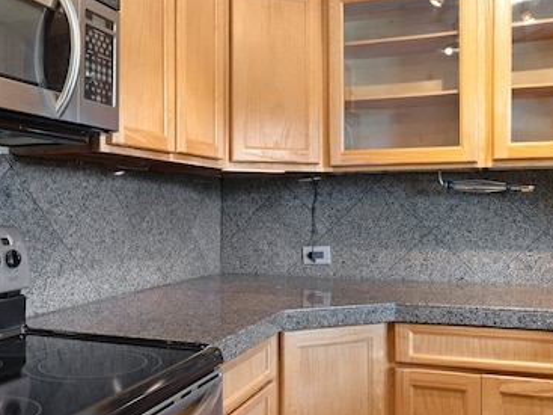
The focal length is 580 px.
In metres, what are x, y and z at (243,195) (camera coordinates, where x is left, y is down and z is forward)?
(0.16, -0.06, 2.69)

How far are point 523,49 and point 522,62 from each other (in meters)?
0.05

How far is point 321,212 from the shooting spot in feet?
8.51

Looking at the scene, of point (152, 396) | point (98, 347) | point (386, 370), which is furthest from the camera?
point (386, 370)

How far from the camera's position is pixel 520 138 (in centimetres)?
212

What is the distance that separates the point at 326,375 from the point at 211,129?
0.91 m

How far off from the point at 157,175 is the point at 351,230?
887 millimetres

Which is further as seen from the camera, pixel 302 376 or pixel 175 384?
pixel 302 376

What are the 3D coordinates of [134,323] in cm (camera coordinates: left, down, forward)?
(37, 31, 150)

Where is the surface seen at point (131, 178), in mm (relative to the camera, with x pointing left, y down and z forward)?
(518, -102, 2036)

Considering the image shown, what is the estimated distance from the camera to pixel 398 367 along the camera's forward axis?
1.90m

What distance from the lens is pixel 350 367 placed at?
6.11 ft

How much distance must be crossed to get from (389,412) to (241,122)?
1.13m

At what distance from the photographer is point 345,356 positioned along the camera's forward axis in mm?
1857

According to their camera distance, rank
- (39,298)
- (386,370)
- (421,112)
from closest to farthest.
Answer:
1. (39,298)
2. (386,370)
3. (421,112)

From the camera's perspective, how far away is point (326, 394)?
1.84 meters

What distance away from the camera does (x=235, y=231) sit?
8.84 ft

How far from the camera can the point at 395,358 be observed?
1.91 m

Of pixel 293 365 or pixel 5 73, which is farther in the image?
pixel 293 365

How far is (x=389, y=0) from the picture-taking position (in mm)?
2273

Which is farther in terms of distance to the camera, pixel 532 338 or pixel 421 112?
pixel 421 112

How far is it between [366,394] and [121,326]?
87cm

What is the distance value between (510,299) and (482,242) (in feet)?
1.53
